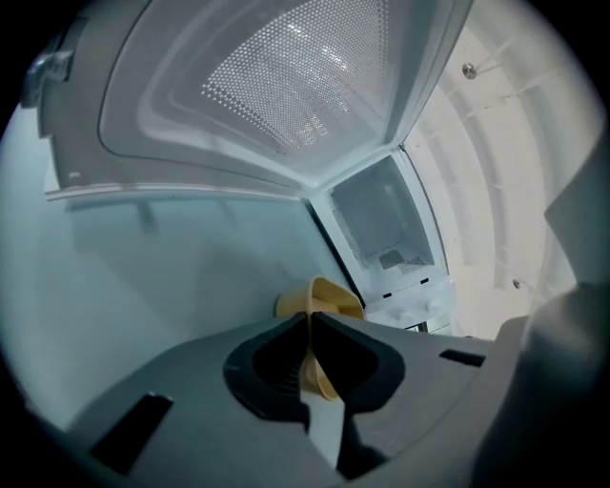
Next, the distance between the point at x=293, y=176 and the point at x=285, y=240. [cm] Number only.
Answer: 9.0
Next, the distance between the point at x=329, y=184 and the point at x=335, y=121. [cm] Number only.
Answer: 17.2
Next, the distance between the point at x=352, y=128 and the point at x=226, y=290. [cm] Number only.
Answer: 21.5
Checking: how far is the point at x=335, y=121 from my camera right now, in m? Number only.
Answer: 0.121
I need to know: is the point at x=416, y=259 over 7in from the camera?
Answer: yes
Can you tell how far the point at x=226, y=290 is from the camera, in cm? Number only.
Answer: 10.2
